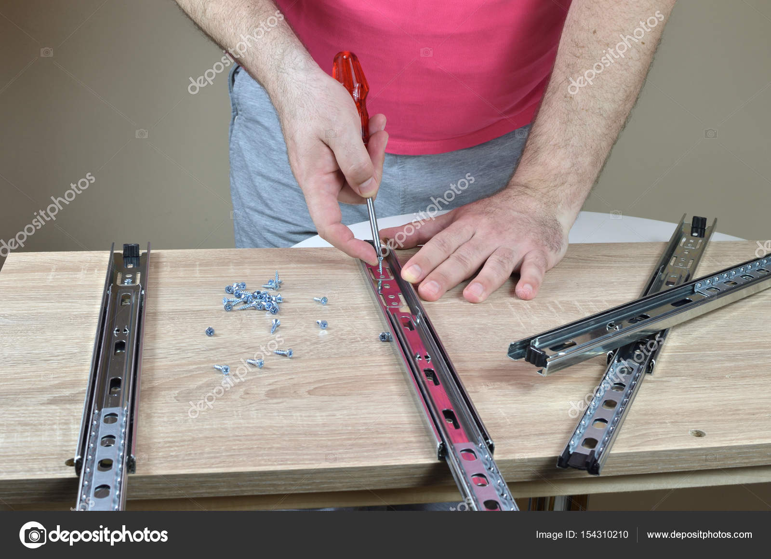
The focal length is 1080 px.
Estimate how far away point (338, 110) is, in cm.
88.0
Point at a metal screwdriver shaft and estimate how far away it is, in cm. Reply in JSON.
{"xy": [358, 94], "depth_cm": 90.4}
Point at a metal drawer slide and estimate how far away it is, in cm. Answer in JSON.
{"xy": [439, 392], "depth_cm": 73.0}
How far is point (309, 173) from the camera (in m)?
0.901
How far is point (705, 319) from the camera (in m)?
0.847
